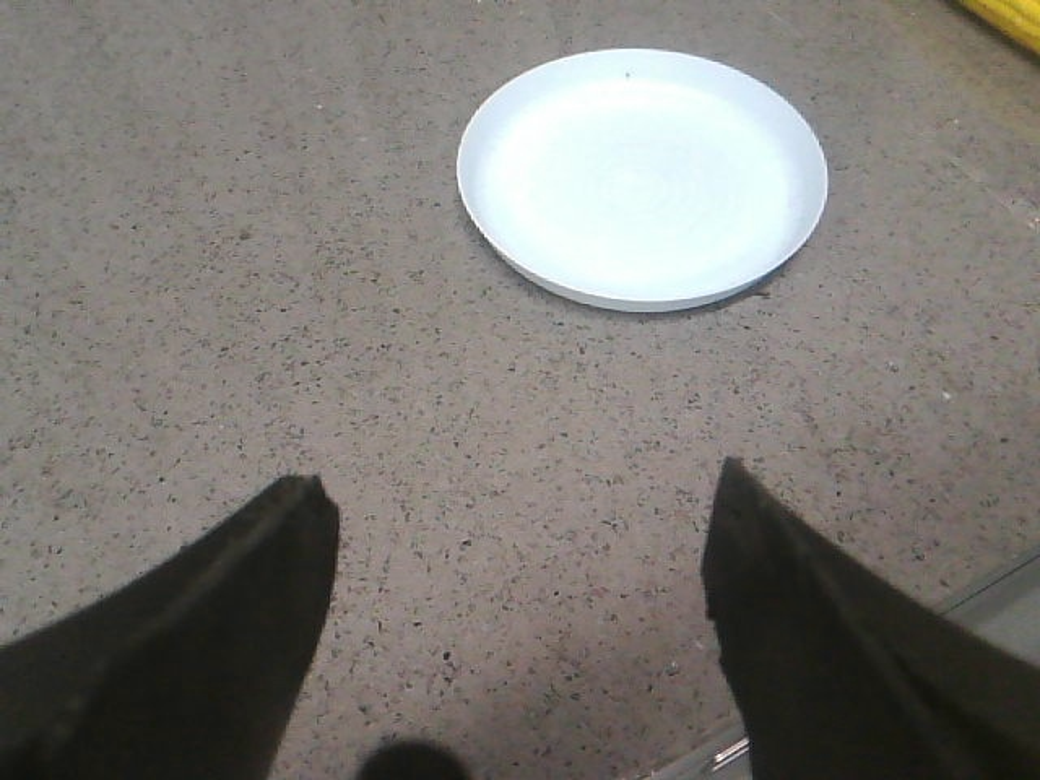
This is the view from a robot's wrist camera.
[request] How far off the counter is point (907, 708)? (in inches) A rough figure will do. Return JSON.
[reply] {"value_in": 9}
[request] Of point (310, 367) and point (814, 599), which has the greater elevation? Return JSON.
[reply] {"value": "point (814, 599)"}
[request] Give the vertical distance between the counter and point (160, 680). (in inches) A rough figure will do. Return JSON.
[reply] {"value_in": 9}
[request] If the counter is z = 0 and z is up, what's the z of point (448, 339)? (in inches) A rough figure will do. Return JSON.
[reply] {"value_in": 0}
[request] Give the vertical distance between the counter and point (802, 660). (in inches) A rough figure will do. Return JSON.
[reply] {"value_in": 8}
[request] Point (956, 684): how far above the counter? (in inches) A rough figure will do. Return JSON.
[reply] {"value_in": 9}
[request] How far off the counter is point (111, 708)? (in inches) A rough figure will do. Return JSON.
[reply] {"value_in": 9}
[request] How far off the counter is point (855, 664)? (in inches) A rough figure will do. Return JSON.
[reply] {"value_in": 8}
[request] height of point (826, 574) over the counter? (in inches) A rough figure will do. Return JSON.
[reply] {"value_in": 8}
